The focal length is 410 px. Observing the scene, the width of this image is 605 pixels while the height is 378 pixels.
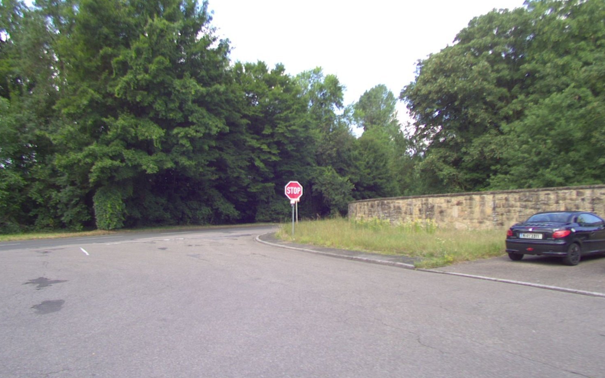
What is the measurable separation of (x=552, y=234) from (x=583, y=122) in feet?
68.7

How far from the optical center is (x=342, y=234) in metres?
17.3

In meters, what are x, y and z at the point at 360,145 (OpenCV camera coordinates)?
(10.44, -7.61, 76.03)

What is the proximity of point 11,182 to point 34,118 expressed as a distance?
759cm

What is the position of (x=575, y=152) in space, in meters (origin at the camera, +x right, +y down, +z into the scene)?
(16.68, -2.16, 26.59)

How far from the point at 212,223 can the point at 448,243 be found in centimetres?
2959

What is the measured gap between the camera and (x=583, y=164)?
26907 millimetres

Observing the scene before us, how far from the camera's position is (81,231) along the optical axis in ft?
99.9

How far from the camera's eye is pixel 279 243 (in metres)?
18.9

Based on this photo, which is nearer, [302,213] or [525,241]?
[525,241]

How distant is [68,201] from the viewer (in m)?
30.4

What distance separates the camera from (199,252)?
49.9 feet

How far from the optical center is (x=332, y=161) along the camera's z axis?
59262 mm

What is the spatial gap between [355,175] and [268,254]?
189 ft

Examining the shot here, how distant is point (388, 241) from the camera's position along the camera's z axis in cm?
1513

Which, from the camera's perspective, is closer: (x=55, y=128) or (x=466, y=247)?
(x=466, y=247)

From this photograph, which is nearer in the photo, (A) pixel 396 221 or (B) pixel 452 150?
(A) pixel 396 221

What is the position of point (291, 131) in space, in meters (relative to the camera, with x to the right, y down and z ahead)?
(-1.17, -5.53, 40.86)

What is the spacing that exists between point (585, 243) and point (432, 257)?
3762 mm

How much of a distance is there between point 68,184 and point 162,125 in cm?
807

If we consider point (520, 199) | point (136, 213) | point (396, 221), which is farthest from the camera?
point (136, 213)

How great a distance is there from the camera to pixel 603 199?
54.9ft

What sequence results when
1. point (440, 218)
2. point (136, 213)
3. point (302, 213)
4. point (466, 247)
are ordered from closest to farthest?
point (466, 247) → point (440, 218) → point (136, 213) → point (302, 213)
